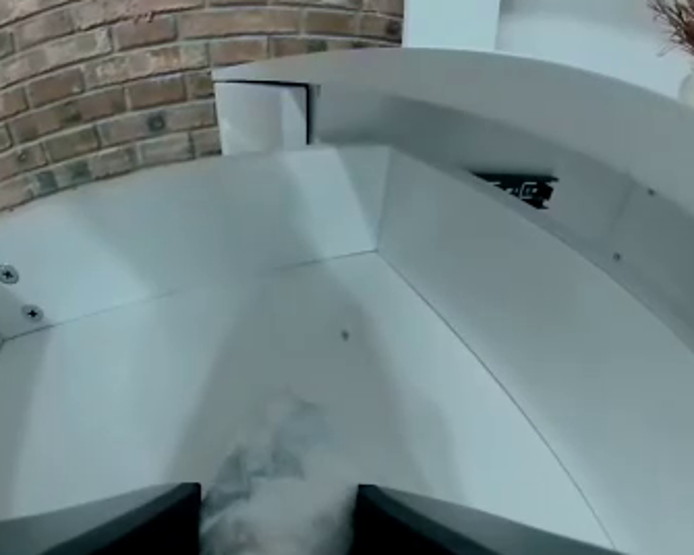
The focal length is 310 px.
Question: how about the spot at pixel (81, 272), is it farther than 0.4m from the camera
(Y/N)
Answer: N

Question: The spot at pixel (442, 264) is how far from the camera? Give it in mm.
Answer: 184mm

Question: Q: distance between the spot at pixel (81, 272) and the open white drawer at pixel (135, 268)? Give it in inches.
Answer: 1.3in

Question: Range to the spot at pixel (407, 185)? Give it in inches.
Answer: 7.9in

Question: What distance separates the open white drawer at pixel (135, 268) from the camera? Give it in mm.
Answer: 163mm

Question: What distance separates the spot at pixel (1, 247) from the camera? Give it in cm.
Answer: 11.3cm

